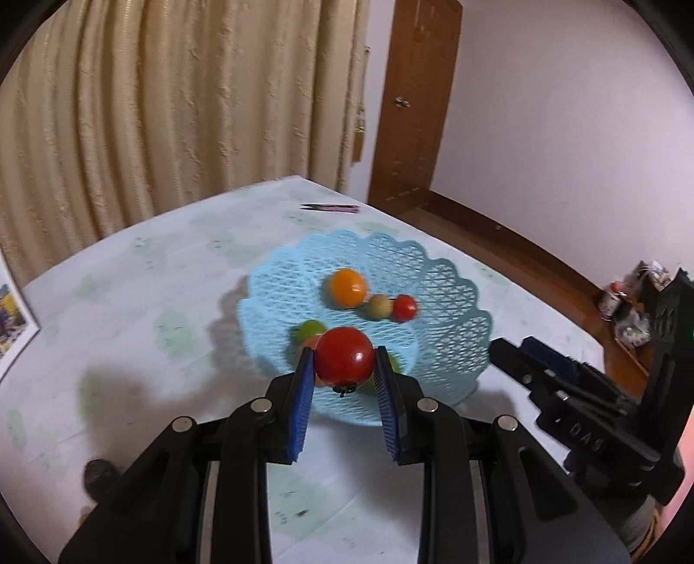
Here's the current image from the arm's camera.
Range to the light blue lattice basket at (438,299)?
around 26.3 cm
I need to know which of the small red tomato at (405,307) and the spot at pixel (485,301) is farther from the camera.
the spot at pixel (485,301)
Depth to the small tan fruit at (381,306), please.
around 25.3 cm
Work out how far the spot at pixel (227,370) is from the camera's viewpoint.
around 20.6 cm
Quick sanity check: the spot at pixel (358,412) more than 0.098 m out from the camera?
yes
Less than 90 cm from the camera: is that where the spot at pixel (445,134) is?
no
